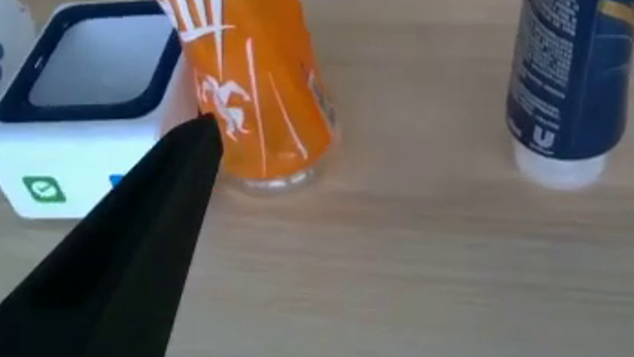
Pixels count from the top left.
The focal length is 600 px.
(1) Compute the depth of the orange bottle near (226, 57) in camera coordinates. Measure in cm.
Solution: 25.5
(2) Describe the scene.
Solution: An orange can with white designs stands on a light wood surface, next to a white box-like object with a dark blue rim. A dark blue container with a white cap at its base is on the right, partly cut off. A black gripper finger reaches in from the lower left.
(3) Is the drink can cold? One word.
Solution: Unknown
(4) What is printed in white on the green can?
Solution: The can is orange rather than green, and it has white line designs including a horse-like figure.
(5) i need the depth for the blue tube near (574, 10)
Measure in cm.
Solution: 20.5
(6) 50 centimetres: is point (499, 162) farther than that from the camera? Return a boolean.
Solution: False
